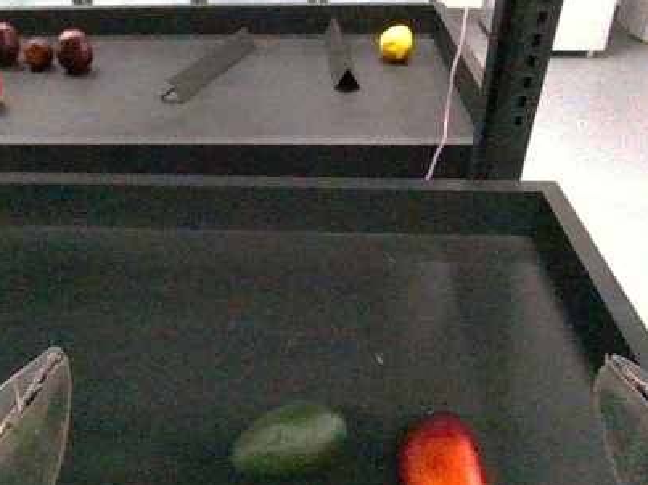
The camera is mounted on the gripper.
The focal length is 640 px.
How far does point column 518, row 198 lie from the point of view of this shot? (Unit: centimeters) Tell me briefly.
81.5 cm from the camera.
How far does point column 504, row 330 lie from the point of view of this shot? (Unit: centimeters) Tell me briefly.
70.0 cm from the camera.
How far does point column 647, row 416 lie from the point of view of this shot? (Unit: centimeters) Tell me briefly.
9.1 cm from the camera.
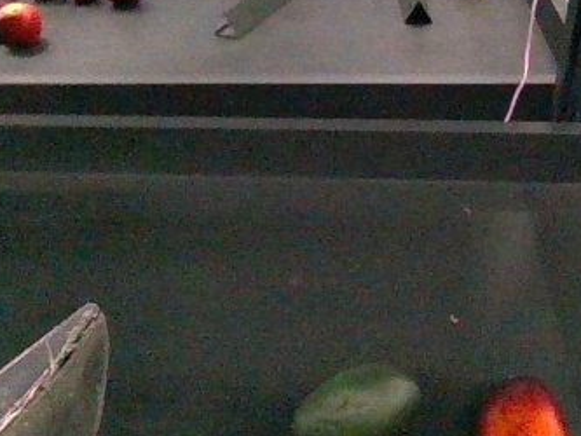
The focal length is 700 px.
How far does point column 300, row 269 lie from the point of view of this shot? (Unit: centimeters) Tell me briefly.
70.8 cm from the camera.
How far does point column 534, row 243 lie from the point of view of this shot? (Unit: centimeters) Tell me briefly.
71.8 cm from the camera.
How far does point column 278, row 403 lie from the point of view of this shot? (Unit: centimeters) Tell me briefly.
57.4 cm from the camera.
